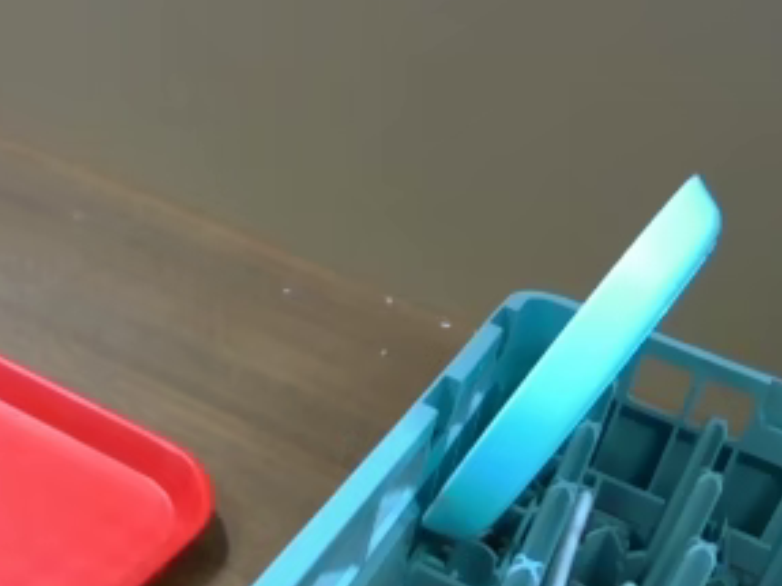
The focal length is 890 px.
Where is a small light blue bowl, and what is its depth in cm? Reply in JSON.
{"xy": [595, 347], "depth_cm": 29.5}
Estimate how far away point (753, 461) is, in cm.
45.4
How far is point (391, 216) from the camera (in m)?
0.659
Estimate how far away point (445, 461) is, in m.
0.384
